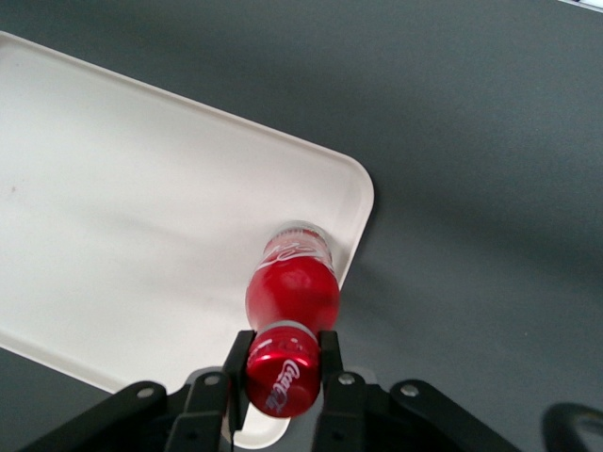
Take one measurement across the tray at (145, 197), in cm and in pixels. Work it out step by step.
Actual size ≈ 27.1 cm
Edge pixels: (91, 383), (193, 100)
Apparent size = √((193 - 91)² + (383 - 100)²) = 301 px
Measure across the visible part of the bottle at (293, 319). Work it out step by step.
Actual size ≈ 4.2 cm
Edge pixels: (248, 319), (335, 319)
Apparent size = 335 - 248 = 87 px
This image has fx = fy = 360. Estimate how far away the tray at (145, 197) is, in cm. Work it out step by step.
Depth = focal length × actual size / apparent size = 360 × 27.1 / 301 = 32.4 cm
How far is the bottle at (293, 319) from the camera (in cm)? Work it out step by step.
Depth = focal length × actual size / apparent size = 360 × 4.2 / 87 = 17.4 cm
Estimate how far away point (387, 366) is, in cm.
31.1
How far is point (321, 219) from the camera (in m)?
0.308
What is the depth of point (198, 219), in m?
0.315
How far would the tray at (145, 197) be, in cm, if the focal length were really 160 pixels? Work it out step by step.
Depth = focal length × actual size / apparent size = 160 × 27.1 / 301 = 14.4 cm
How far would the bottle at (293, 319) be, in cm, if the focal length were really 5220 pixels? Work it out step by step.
Depth = focal length × actual size / apparent size = 5220 × 4.2 / 87 = 252.0 cm
